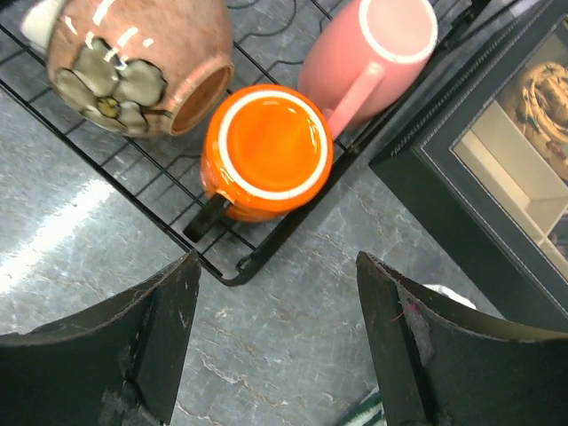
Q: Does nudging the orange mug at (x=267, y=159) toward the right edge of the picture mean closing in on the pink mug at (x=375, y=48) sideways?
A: Yes.
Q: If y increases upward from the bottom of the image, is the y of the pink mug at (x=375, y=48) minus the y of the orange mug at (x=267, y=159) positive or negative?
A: Positive.
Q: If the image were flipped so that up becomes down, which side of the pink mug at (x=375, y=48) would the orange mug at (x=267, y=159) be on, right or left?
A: Left.
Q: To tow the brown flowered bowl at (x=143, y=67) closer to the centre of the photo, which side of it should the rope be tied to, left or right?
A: Right.
